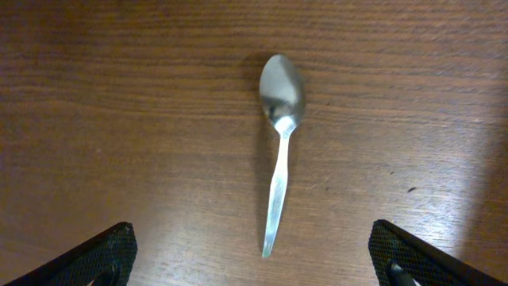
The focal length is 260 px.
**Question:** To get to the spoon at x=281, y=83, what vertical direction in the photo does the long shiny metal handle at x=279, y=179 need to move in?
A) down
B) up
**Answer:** B

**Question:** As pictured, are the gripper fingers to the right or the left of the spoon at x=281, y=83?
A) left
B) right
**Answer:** A

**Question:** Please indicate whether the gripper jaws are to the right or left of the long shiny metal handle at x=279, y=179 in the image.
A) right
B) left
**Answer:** B

